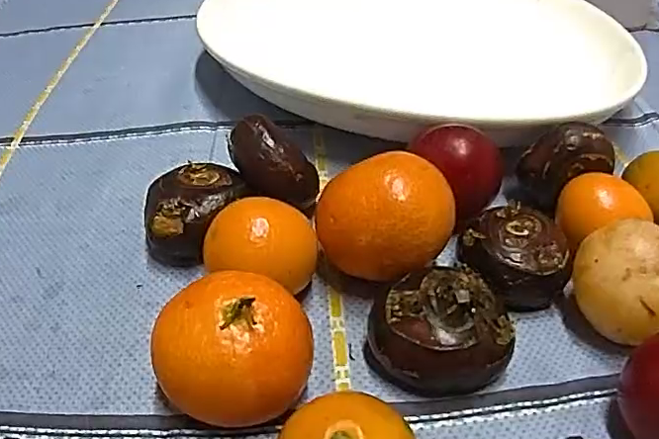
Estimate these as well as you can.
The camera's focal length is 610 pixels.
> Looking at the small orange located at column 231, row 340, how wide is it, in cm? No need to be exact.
About 4 centimeters, judging by the image.
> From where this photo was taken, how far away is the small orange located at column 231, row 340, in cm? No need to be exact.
Its depth is about 15 centimeters.
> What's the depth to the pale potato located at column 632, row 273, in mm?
It's 172 millimeters away.
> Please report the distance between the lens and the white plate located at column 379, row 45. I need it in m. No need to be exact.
Its depth is about 0.35 meters.
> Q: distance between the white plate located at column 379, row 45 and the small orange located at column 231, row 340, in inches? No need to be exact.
Looks like 10 inches.
